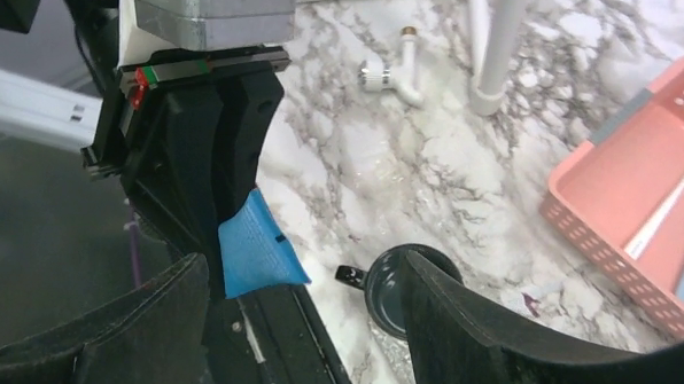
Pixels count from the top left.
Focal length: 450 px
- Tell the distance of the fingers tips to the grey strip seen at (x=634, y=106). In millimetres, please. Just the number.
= 437
